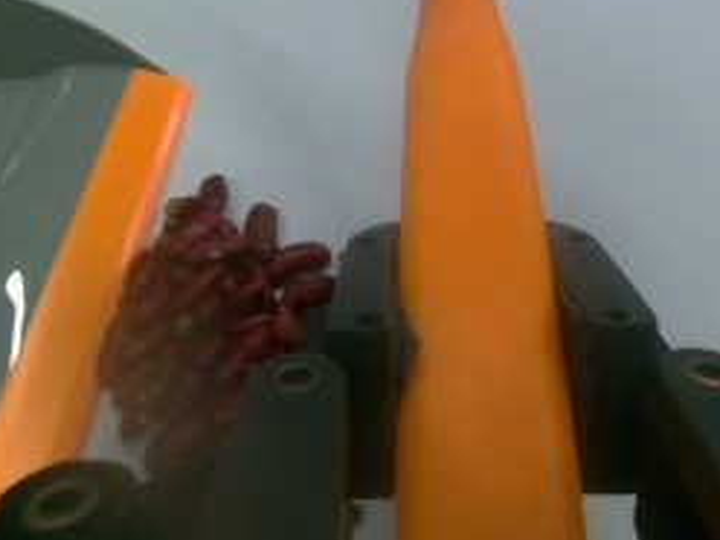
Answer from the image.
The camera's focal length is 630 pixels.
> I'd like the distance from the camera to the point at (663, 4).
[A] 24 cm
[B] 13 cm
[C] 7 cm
[A] 24 cm
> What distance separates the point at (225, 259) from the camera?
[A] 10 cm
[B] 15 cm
[B] 15 cm
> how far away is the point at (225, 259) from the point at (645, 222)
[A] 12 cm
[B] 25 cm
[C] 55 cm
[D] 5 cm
[A] 12 cm
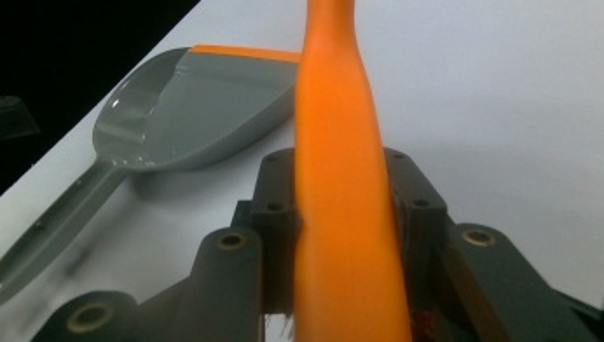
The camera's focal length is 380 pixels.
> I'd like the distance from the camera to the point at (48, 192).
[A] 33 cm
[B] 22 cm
[A] 33 cm
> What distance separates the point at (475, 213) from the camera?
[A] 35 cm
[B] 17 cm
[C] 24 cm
[B] 17 cm
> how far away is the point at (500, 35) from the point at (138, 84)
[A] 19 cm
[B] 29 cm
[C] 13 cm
[B] 29 cm
